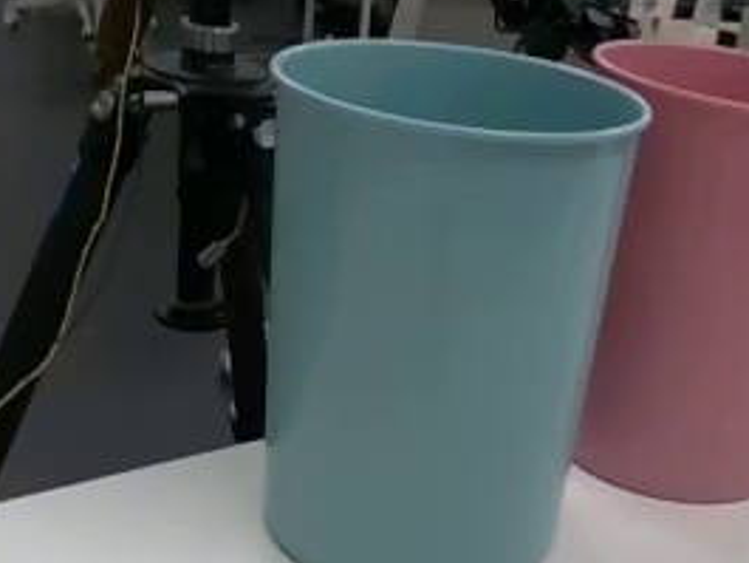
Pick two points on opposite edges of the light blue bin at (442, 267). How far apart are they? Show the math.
Actual span ≈ 14.2 cm
Opposite edges: (271, 317), (596, 322)
Span in pixels = √((596 - 271)² + (322 - 317)²) = 325 px
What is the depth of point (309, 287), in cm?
45.6
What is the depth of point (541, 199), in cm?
42.8
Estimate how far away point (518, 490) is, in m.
0.498
